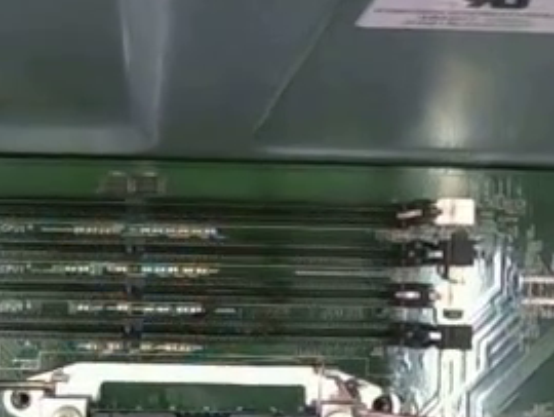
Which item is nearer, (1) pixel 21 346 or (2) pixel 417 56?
(2) pixel 417 56

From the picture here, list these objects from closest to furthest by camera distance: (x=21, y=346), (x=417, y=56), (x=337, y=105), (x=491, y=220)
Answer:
(x=417, y=56) < (x=337, y=105) < (x=21, y=346) < (x=491, y=220)

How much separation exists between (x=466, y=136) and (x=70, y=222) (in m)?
0.10

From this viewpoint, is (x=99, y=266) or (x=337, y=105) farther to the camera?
(x=99, y=266)

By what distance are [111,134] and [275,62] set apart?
6.9 centimetres

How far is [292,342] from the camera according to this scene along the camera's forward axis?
212 millimetres

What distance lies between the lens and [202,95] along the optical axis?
15.4 centimetres

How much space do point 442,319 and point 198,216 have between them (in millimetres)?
66

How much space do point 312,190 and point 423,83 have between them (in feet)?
0.23

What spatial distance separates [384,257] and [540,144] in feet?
0.15

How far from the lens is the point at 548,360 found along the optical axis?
0.22 m

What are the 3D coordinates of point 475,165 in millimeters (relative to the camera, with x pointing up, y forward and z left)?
(11, 226, -51)

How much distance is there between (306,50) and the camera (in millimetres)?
128

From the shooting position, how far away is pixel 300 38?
0.400 feet

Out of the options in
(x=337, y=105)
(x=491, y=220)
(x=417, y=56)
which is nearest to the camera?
(x=417, y=56)

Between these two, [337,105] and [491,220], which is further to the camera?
[491,220]

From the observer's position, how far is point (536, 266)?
226mm

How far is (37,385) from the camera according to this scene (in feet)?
0.66

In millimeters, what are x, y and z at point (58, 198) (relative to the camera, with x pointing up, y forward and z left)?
(3, 207, 57)

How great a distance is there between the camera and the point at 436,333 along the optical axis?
206 mm

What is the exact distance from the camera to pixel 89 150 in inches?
8.13

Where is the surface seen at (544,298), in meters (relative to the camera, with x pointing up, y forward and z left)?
(-0.024, 0.226, -0.070)

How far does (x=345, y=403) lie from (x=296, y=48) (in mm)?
113
